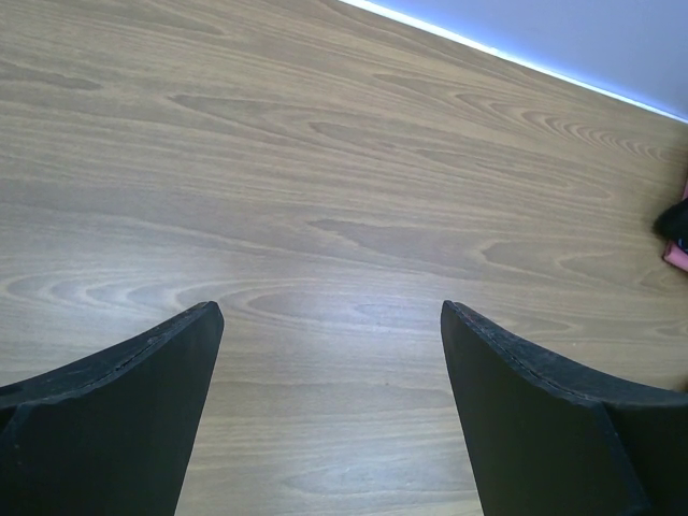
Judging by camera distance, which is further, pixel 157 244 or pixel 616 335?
pixel 616 335

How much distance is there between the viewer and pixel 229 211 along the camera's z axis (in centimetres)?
35.8

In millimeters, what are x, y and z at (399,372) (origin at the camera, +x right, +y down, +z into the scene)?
(49, 101, 392)

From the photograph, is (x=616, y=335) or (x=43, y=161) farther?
(x=616, y=335)

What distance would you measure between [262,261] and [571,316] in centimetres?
35.2

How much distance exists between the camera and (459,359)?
129 millimetres

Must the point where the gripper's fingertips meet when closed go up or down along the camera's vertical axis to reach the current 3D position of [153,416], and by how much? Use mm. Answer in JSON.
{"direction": "down", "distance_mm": 20}

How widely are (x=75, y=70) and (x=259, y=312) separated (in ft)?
0.793

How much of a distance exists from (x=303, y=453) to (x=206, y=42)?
1.204 feet

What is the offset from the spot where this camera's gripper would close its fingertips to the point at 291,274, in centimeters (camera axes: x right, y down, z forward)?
(-4.2, -0.7, 22.0)

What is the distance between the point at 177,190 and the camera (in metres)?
0.345

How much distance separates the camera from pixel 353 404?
37.3 centimetres

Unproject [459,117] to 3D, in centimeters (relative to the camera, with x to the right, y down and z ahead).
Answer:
(12.3, -16.0, 45.7)

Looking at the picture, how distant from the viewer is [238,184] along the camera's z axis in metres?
0.363

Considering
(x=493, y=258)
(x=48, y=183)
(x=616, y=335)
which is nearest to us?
(x=48, y=183)

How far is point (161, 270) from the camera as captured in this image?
333 millimetres

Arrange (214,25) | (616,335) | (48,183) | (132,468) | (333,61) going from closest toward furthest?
(132,468) → (48,183) → (214,25) → (333,61) → (616,335)

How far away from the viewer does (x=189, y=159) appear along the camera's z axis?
35.2 cm

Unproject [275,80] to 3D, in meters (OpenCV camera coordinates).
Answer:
(-0.066, -0.170, 0.388)

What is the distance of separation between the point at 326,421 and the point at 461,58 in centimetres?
41.0

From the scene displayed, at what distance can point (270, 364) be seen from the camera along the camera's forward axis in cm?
35.2

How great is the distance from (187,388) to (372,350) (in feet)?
0.915

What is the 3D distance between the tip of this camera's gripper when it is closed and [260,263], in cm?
22.3

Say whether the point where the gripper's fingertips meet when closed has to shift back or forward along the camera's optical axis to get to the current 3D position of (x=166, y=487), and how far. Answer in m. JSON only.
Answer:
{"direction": "back", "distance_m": 0.044}

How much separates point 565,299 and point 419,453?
243mm

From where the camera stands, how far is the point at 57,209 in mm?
313
